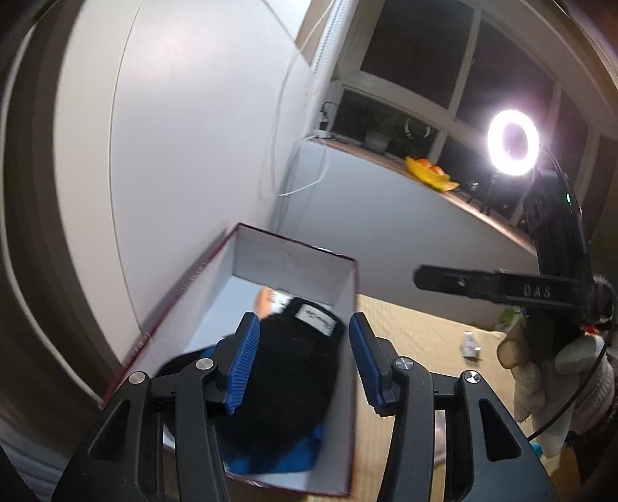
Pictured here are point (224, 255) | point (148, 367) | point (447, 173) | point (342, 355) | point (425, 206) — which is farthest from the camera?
point (447, 173)

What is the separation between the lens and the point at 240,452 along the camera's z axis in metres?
0.15

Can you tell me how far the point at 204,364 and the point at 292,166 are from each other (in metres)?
0.67

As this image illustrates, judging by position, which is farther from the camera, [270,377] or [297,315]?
[297,315]

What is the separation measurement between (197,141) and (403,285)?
828 millimetres

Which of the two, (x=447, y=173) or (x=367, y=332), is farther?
(x=447, y=173)

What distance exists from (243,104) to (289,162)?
422 millimetres

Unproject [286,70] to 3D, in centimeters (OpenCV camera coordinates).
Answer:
(-2.8, -30.0, 30.0)

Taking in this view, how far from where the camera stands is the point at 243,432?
0.499 feet

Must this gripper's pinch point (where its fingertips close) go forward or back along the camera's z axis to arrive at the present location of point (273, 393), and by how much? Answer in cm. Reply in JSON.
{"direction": "forward", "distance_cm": 4.6}

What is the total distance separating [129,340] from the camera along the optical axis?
149 millimetres

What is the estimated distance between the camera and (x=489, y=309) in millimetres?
825

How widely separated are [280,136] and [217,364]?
1.535 feet

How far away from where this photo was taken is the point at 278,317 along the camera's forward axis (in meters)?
0.25

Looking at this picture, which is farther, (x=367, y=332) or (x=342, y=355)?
(x=342, y=355)

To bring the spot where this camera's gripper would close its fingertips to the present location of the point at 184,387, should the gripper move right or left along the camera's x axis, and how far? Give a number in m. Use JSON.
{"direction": "left", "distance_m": 0.039}

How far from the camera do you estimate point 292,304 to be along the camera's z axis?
0.896 ft

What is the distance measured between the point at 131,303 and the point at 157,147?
120 mm

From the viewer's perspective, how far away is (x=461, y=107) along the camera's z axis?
1004mm

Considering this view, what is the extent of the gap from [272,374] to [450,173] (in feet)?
5.14

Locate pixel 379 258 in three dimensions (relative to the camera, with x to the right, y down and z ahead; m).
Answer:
(0.259, 0.009, 0.786)

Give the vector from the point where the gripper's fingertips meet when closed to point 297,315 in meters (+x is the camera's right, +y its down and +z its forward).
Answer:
(-0.006, 0.031, 0.127)

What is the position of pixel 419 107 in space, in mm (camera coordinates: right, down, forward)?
(679, -868, 1079)

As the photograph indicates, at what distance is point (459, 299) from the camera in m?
0.82

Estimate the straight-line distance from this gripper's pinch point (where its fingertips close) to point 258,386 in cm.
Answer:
9.7

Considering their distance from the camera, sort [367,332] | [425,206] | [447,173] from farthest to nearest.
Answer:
[447,173] → [425,206] → [367,332]

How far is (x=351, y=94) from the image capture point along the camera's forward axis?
1123 millimetres
